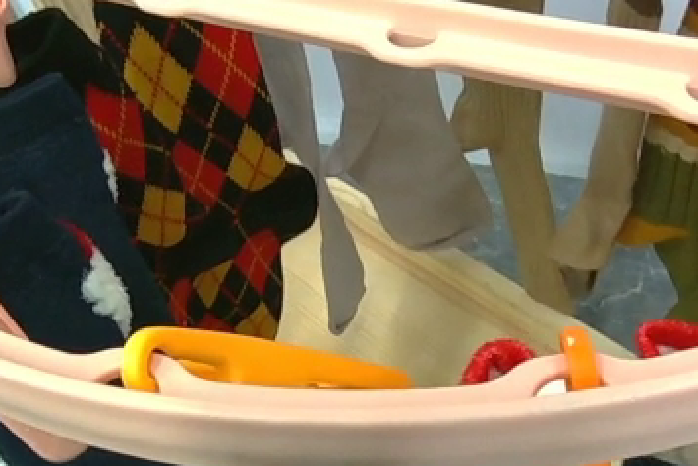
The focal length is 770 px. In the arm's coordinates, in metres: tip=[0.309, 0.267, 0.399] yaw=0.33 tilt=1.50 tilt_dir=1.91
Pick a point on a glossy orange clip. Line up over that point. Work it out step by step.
Glossy orange clip: pixel (213, 354)
Spot straight below the gripper: (314, 443)
Offset right in the picture: about -0.011 m
Offset up in the picture: about 0.003 m
Picture right, in the arm's axes = (cos(yaw), sin(yaw)) = (cos(0.33), sin(0.33)) = (0.946, 0.324)
Picture up, in the arm's axes = (-sin(yaw), cos(yaw)) = (-0.324, 0.946)
Move = offset right * picture right + offset up * picture up = -0.011 * (0.946, 0.324) + 0.003 * (-0.324, 0.946) = (-0.011, -0.001) m
Goal = tip + move = (0.309, 0.267) + (-0.011, -0.001) = (0.298, 0.266) m
Length of the move = sqrt((-0.011)^2 + (-0.001)^2) = 0.011 m
Lined up before the move (within 0.02 m)? 0.011 < 0.02, so yes
